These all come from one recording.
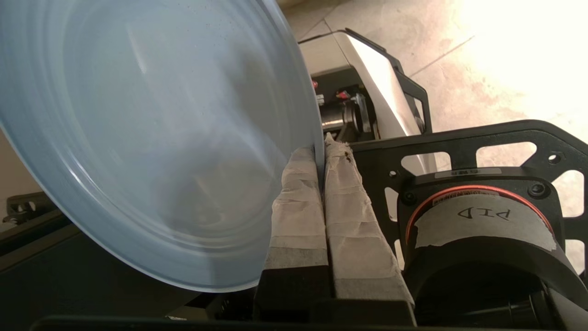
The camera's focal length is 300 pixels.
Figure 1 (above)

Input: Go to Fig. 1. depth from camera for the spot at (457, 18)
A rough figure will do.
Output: Roughly 89cm.
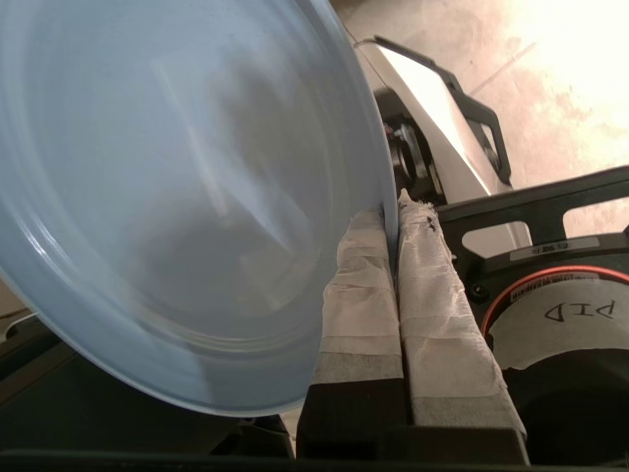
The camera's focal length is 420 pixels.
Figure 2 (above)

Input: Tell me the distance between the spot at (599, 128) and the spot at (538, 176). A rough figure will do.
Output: Roughly 17cm.
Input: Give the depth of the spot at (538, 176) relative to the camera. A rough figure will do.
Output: Roughly 100cm.
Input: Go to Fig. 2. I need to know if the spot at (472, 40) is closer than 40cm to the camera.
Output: No.
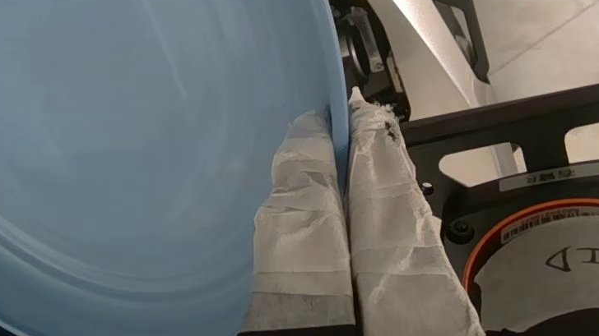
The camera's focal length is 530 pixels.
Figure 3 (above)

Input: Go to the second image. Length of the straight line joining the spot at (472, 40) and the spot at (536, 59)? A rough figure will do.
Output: Roughly 15cm.
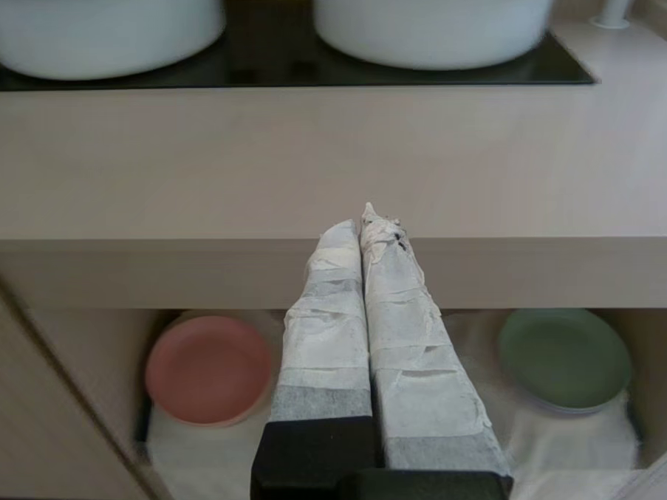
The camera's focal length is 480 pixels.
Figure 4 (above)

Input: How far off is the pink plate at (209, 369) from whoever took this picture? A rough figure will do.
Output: Roughly 76cm.
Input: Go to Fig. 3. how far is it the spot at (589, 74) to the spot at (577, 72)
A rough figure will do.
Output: Roughly 2cm.
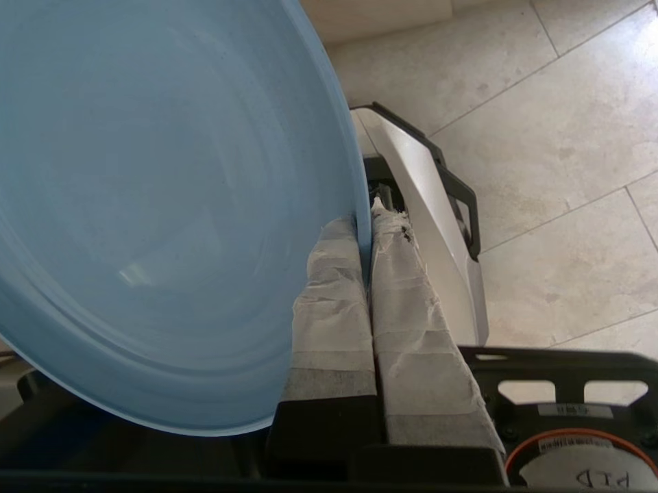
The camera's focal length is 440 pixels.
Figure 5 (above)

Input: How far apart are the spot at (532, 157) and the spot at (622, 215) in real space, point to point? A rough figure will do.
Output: Roughly 25cm.
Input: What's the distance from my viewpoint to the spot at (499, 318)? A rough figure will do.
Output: Roughly 123cm.
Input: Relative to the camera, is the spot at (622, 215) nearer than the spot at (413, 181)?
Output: No.
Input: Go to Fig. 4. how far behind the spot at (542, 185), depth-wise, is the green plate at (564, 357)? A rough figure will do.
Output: Roughly 33cm.
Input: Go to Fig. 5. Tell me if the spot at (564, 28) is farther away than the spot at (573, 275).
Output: No.
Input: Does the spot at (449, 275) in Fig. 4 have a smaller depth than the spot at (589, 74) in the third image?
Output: Yes.
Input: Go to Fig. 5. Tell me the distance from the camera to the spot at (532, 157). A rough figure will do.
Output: Roughly 104cm.
